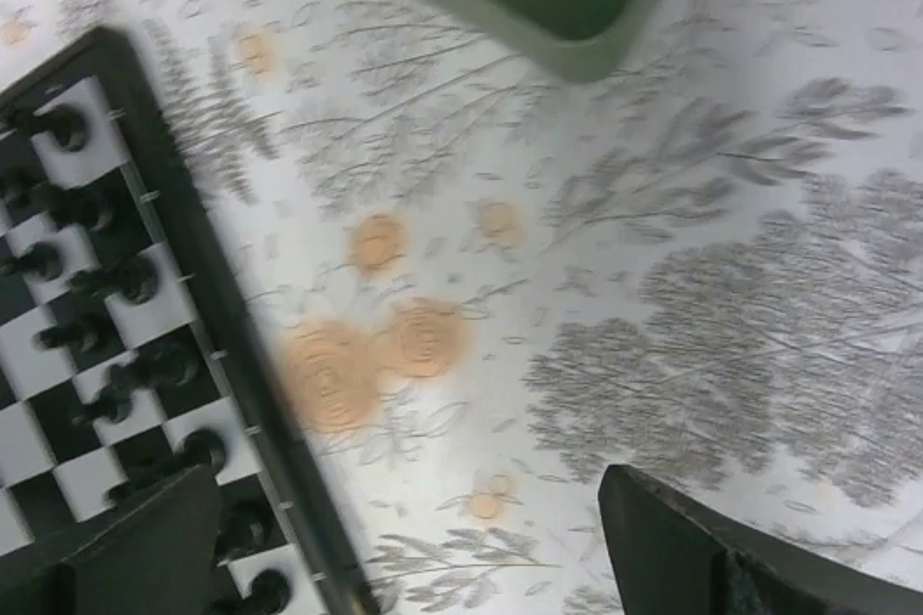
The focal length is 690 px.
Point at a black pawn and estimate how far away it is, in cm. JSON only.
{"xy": [42, 262], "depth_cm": 26.8}
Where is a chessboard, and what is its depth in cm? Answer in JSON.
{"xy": [53, 346], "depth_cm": 27.5}
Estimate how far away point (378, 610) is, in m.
0.283
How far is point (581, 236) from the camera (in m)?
0.230
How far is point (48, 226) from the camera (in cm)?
26.7
